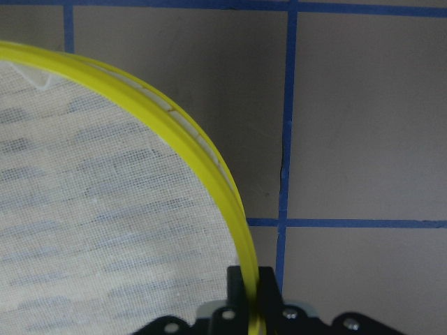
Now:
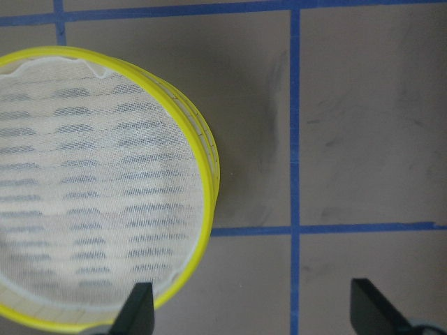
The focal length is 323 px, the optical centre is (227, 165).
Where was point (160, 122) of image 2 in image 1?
moved
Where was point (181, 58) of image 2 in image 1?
out of view
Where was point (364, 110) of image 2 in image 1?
hidden
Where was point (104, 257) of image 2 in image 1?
out of view
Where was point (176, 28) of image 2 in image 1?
out of view
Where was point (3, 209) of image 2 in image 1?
out of view
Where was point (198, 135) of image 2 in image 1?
moved
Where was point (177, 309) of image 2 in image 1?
out of view
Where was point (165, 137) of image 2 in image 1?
moved
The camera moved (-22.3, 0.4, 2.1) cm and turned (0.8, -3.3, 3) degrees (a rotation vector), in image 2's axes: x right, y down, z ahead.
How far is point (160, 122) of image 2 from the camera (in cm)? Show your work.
Match in image 1: it moved, so can't triangulate
Depth by eye ≈ 25.4 cm
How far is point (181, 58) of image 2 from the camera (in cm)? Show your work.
Match in image 1: out of view, so can't triangulate
Depth by eye ≈ 33.5 cm
